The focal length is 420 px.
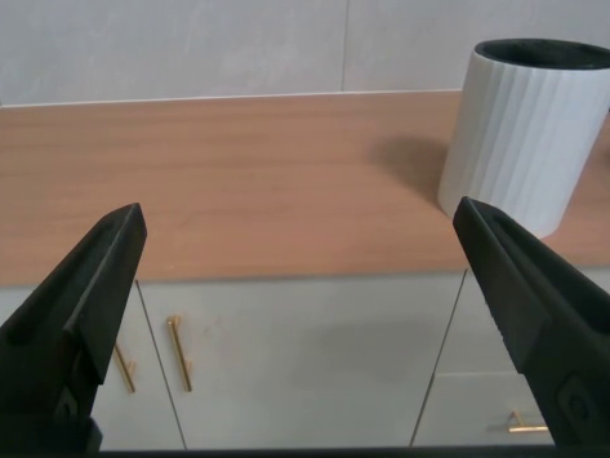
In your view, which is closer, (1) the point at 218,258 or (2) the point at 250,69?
(1) the point at 218,258

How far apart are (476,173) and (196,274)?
13.44 inches

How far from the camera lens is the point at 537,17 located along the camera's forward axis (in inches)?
36.46

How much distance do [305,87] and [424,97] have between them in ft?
0.889

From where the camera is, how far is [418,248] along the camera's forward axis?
498 millimetres

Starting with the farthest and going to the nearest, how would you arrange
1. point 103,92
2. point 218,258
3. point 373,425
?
point 103,92 > point 373,425 > point 218,258

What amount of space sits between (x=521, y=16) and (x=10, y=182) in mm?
1041

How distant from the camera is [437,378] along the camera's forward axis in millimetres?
660

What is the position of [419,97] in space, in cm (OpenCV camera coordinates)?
(25.9, -29.7, 96.4)

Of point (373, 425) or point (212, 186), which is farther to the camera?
point (373, 425)

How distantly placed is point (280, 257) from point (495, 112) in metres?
0.277

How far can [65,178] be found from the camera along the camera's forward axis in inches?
24.74

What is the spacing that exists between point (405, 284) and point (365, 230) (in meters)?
0.081

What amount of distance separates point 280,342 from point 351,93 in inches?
25.23

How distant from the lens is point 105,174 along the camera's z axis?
637mm

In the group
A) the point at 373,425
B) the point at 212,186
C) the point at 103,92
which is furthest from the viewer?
the point at 103,92

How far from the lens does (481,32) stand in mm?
926

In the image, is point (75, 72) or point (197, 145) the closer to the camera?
point (197, 145)

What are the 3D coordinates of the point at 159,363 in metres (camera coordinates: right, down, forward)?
(-0.211, 0.195, 0.589)

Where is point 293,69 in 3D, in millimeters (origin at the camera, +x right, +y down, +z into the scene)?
(-25, -359, 941)

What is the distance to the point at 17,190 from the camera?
59.7 centimetres

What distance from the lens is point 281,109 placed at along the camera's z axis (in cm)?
89.5

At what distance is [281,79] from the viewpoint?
37.48 inches
